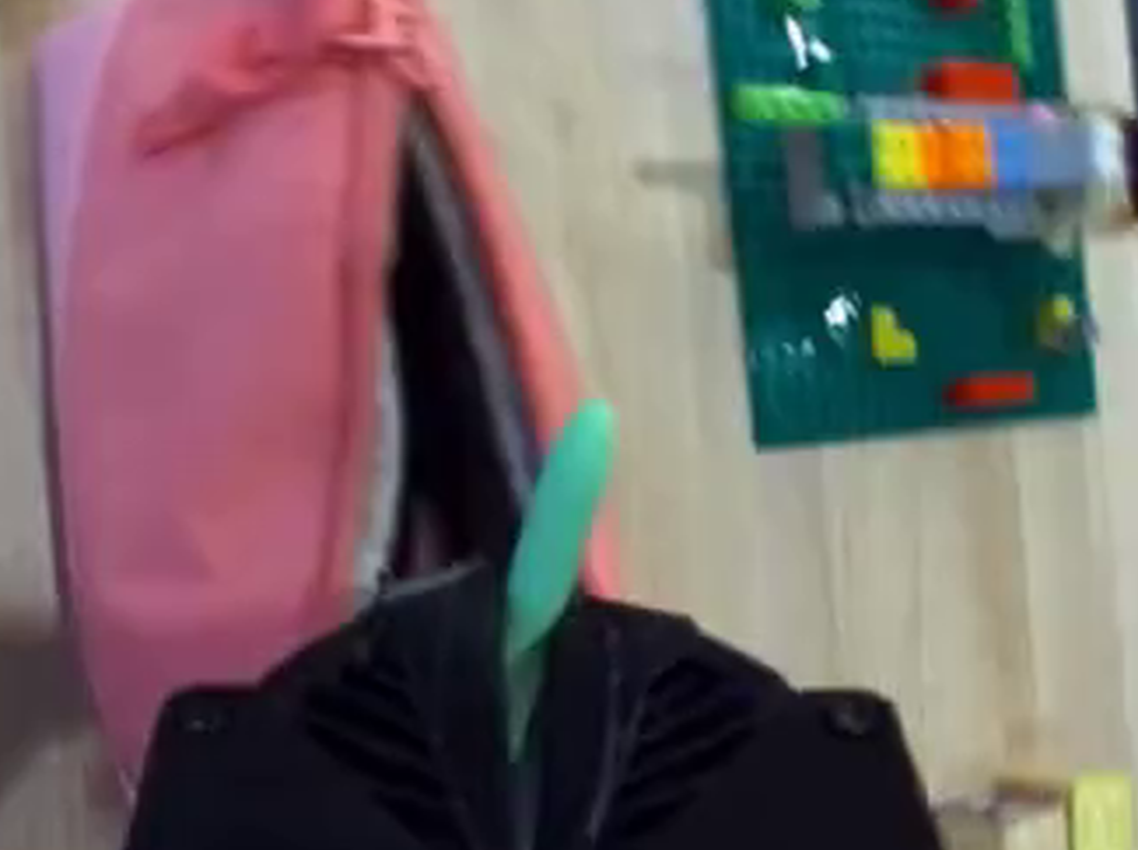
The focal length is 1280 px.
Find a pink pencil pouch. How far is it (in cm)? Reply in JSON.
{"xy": [309, 362], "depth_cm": 22.5}
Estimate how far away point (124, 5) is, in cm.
26.6
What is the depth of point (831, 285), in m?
0.398
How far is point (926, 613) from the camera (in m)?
0.420
